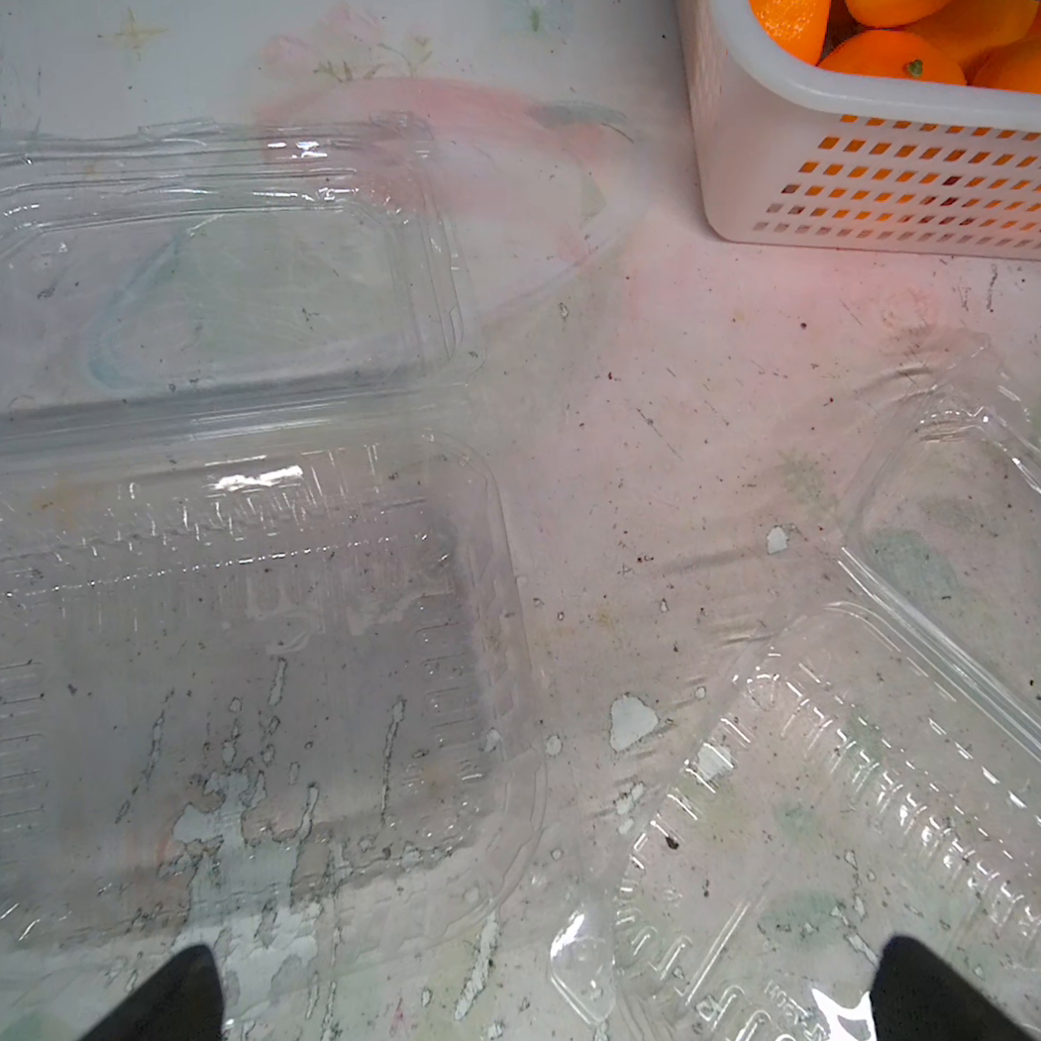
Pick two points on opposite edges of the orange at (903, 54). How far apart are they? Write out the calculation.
Real size ≈ 5.2 cm
Opposite edges: (835, 48), (954, 60)
Size in the image = √((954 - 835)² + (60 - 48)²) = 120 px
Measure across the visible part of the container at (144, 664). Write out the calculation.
Real size ≈ 31.8 cm
Opposite edges: (125, 138), (126, 988)
Size in the image = √((126 - 125)² + (988 - 138)²) = 850 px
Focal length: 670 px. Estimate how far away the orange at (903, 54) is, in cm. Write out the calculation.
Distance = focal length · real size / size in the image = 670 · 5.2 / 120 = 29.0 cm
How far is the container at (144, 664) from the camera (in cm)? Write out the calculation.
Distance = focal length · real size / size in the image = 670 · 31.8 / 850 = 25.1 cm
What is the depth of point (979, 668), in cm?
28.7
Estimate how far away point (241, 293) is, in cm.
28.3
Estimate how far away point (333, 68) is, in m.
0.319
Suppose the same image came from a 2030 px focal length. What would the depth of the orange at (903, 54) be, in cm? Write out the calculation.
Distance = focal length · real size / size in the image = 2030 · 5.2 / 120 = 88.0 cm
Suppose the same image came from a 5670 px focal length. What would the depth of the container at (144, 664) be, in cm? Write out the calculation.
Distance = focal length · real size / size in the image = 5670 · 31.8 / 850 = 212.1 cm
